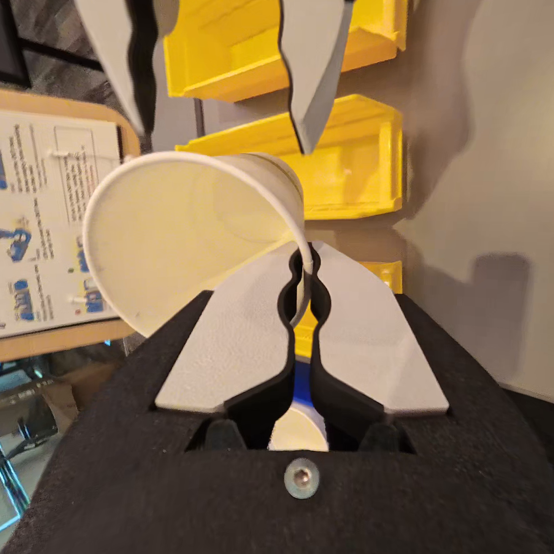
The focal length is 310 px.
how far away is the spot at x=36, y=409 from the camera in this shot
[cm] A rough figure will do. 409 cm.
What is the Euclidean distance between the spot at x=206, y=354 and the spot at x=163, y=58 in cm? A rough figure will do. 68 cm.
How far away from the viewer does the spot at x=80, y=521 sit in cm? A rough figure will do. 5 cm.
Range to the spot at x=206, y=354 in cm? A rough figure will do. 8 cm.
